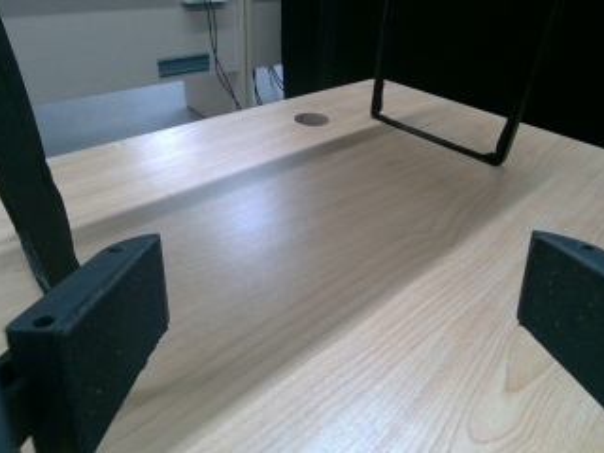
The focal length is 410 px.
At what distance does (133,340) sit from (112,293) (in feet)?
0.043

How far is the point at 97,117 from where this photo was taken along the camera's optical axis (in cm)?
236.4

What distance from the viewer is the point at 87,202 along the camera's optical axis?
19.17 inches

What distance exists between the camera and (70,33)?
4.757 ft

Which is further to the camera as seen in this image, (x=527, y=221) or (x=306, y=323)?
(x=527, y=221)

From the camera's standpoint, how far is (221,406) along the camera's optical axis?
278 millimetres

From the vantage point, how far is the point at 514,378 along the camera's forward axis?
0.309 m

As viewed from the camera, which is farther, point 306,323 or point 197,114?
point 197,114

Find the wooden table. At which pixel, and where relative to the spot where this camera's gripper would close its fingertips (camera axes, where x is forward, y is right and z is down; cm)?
(325,284), offset (27.6, 1.3, 4.7)

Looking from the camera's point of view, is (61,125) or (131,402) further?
(61,125)

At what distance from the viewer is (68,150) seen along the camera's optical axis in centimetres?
198.6

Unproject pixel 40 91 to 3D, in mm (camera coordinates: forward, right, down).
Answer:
(1475, -950, -491)

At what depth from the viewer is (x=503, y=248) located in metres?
0.453

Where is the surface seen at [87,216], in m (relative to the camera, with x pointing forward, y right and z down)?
(0.464, -0.244, -0.012)

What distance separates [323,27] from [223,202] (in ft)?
4.288

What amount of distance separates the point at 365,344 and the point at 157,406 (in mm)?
161

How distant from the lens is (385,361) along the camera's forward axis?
31.7cm

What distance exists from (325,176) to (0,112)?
454mm
